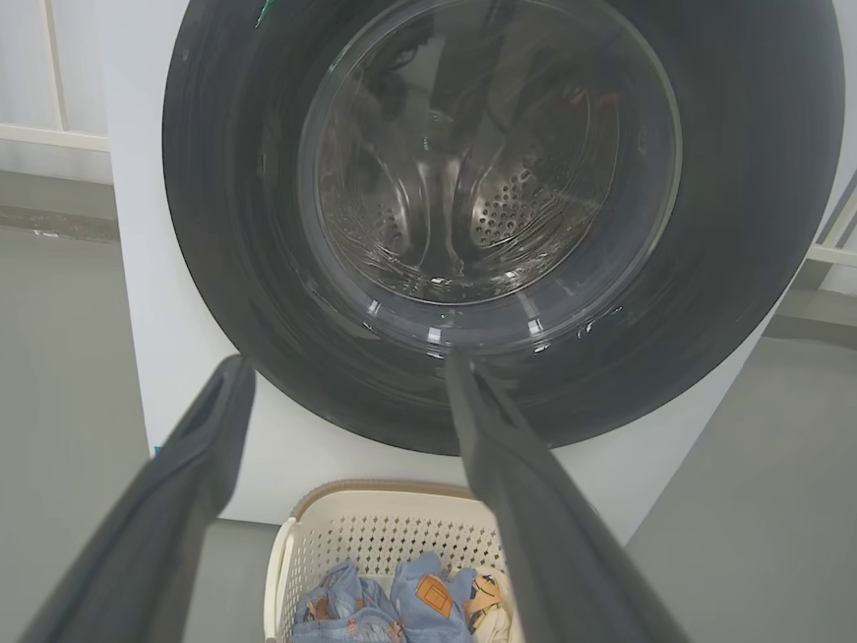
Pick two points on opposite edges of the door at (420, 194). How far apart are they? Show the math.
True size: about 46.8 cm
Endpoints: (167, 194), (827, 194)
Apparent size = 827 - 167 = 660 px
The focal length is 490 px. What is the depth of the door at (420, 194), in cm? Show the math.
Depth = focal length * true size / apparent size = 490 * 46.8 / 660 = 34.7 cm
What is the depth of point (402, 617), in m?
0.466
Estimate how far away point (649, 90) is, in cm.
34.5
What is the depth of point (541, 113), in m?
0.391
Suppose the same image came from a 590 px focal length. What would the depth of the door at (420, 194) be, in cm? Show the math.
Depth = focal length * true size / apparent size = 590 * 46.8 / 660 = 41.8 cm
